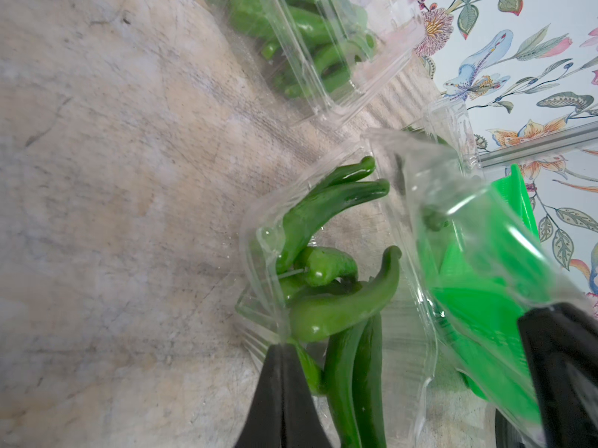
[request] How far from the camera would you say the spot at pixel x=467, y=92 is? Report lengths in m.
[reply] 0.570 metres
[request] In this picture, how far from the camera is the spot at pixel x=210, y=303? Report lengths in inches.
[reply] 5.4 inches
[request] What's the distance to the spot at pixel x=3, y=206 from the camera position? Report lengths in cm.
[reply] 8.5 centimetres
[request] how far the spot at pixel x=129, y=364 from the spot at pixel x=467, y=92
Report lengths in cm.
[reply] 71.9 centimetres
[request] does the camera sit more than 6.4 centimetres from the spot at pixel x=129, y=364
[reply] yes
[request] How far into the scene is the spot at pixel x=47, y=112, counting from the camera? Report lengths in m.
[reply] 0.096 metres
